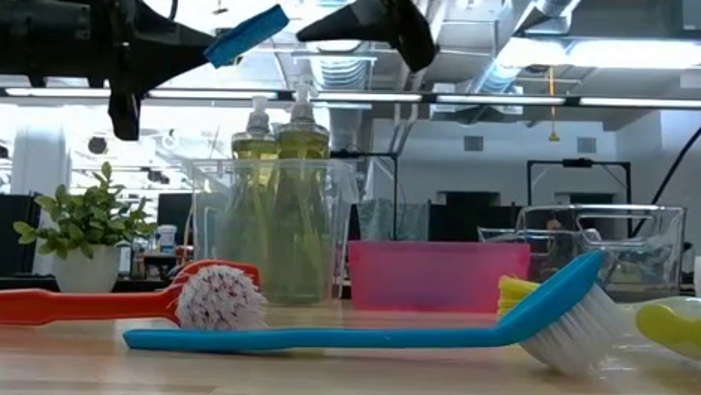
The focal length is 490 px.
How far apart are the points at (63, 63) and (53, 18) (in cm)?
3.1
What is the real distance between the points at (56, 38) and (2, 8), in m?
0.039
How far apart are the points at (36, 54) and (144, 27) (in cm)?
8.0
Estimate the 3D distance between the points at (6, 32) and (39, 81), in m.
0.040
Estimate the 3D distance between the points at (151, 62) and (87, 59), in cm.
4.9
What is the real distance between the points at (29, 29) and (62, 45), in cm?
2.2
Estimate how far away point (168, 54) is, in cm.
38.8
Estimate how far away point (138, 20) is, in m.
0.386
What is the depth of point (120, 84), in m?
0.404
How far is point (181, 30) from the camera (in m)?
0.398
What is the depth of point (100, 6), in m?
0.333
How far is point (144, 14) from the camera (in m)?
0.387
